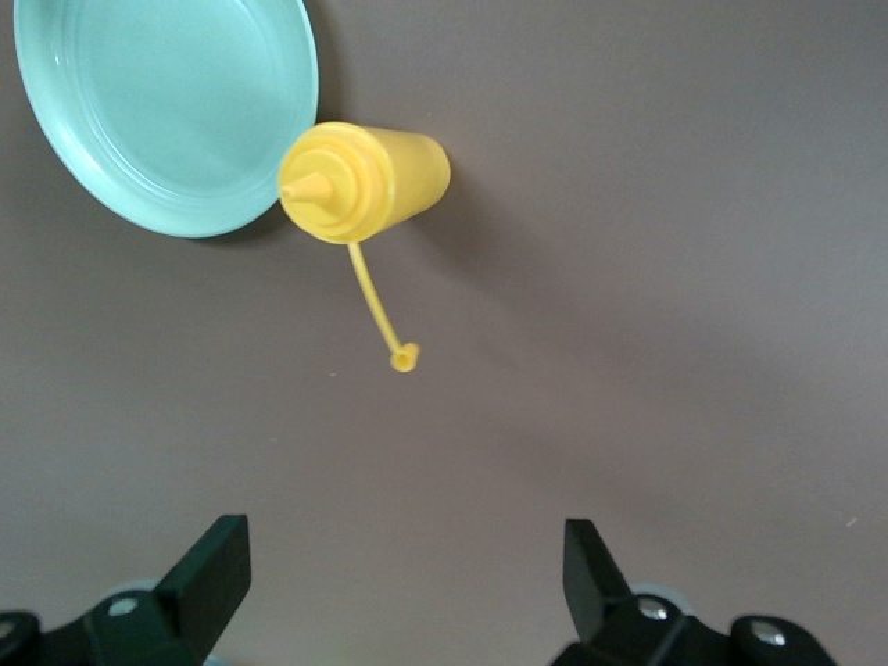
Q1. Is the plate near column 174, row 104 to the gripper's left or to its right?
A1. left

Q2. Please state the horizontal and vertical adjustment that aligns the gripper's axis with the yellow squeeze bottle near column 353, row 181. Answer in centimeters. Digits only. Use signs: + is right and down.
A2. [-2.4, -11.2]

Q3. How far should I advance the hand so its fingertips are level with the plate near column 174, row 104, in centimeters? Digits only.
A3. 21.0

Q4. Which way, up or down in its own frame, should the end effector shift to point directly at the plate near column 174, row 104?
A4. up

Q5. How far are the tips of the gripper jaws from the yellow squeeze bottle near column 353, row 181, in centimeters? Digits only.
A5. 12.5

